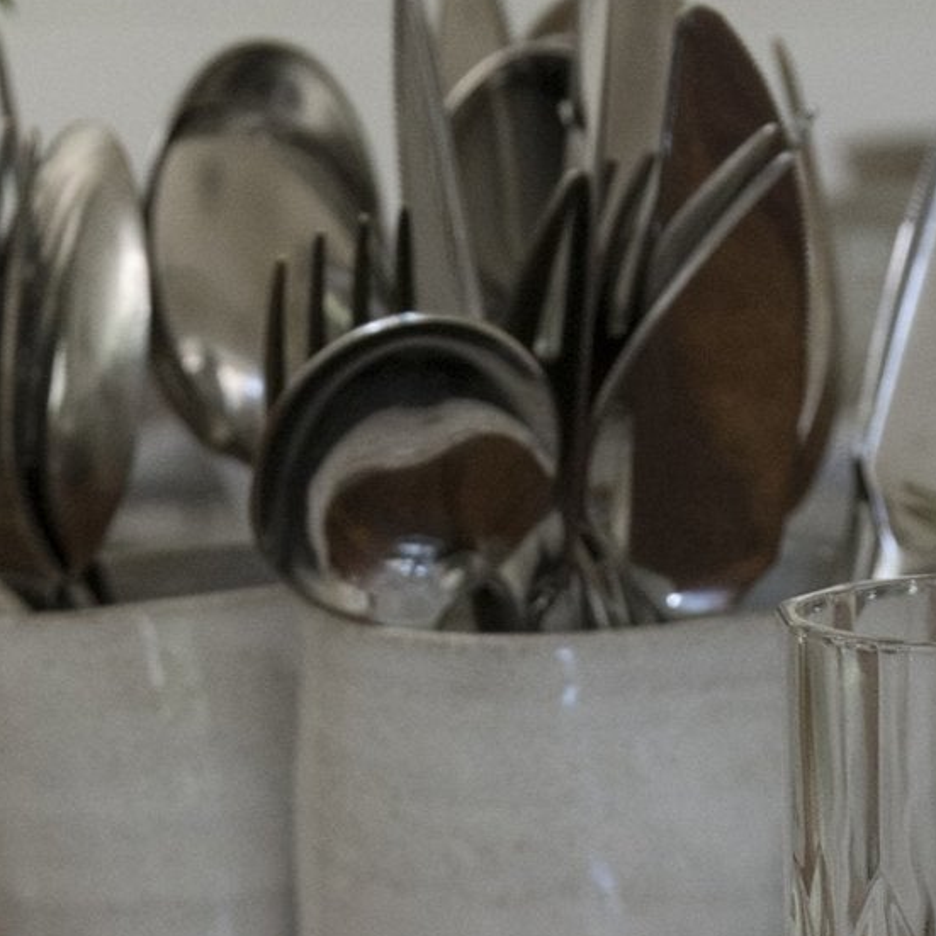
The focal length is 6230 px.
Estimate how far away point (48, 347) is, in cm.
99.8
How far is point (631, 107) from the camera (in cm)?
96.3
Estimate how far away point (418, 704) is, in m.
0.948
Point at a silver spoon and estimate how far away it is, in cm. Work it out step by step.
Pixel: (80, 338)
Edges: (73, 571), (84, 126)
Span in the image = sqrt((84 - 73)^2 + (571 - 126)^2) = 445 px
Actual span: about 7.2 cm
Distance = focal length * actual span / span in the image = 6230 * 7.2 / 445 = 100.8 cm
